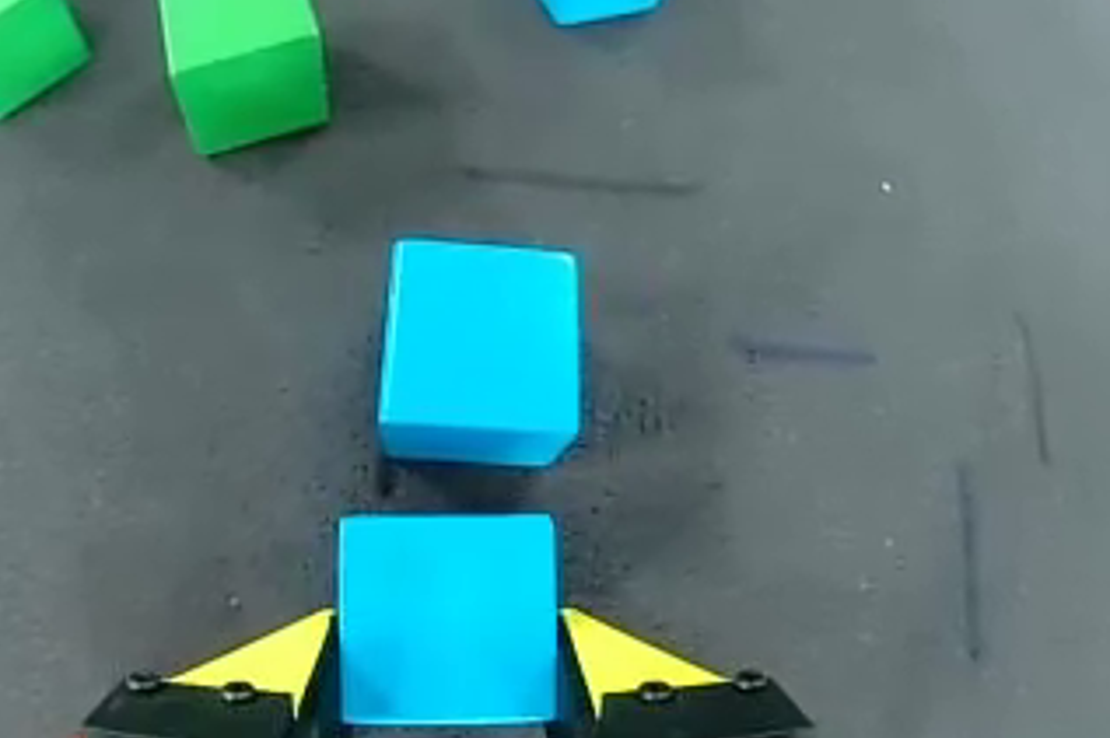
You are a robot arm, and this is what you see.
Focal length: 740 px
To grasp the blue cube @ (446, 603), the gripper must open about 30 mm.
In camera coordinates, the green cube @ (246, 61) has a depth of 129 mm.
